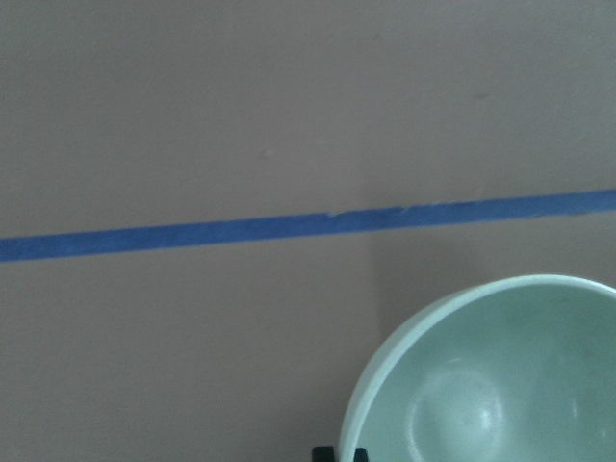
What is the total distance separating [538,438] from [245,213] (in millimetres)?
165

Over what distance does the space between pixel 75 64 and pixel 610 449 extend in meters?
0.288

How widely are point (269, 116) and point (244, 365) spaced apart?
0.381 feet

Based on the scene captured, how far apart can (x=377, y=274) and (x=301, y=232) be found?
41 millimetres

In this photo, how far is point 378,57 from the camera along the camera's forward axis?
8.52 inches

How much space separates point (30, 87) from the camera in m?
0.202

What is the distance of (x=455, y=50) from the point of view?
22.0 centimetres

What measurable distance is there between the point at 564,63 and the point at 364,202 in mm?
126

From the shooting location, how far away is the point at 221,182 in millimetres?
208

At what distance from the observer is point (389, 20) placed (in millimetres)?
217

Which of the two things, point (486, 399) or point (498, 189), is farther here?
point (498, 189)

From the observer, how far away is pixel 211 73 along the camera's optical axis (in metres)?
0.209

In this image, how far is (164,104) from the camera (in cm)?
20.7

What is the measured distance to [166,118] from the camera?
20.7 cm

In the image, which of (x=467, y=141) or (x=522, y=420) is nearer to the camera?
(x=522, y=420)

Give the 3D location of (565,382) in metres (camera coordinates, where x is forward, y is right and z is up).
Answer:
(0.193, 0.111, -0.064)

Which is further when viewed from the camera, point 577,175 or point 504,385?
point 577,175

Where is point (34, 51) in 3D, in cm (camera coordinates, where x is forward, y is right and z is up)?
(20.2, -12.5, 8.3)

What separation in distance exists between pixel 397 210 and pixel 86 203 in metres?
0.144

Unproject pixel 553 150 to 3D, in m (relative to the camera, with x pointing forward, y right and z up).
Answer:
(0.223, 0.122, 0.041)

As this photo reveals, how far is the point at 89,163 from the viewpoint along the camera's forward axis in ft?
0.666
